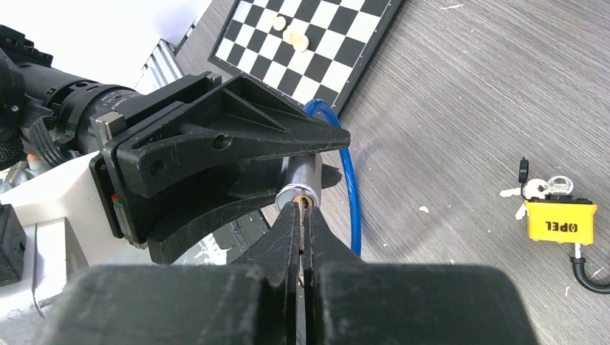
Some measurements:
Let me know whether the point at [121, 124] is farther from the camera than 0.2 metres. nope
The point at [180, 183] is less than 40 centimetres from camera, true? yep
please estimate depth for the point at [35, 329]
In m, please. Somewhere near 0.108 metres.
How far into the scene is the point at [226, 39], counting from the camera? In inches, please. Its depth is about 22.5 inches.
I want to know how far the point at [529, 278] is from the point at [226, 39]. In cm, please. About 56.3 centimetres.
